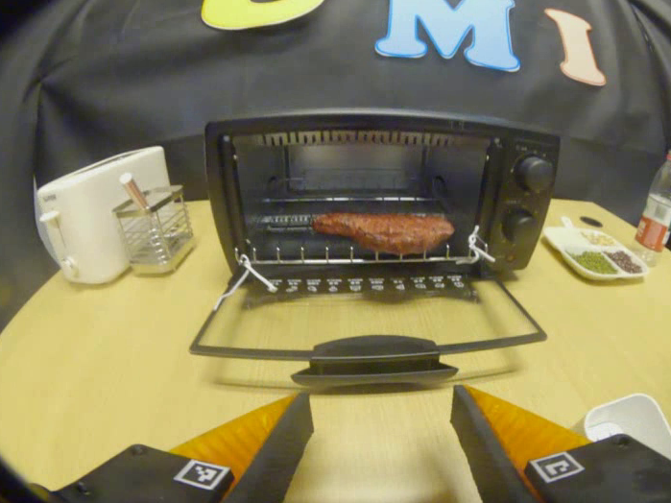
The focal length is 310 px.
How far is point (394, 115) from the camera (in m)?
0.251
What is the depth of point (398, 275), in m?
0.332
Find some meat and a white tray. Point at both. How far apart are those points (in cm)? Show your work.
Meat: pixel (390, 233), depth: about 28.9 cm
White tray: pixel (568, 240), depth: about 43.6 cm
Offset in the image plane: about 31.2 cm
Depth offset = 43.6 - 28.9 = 14.7 cm
Total distance = sqrt(offset in the image plane^2 + depth offset^2) = sqrt(31.2^2 + 14.7^2) = 34.5 cm
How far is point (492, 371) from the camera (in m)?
0.240
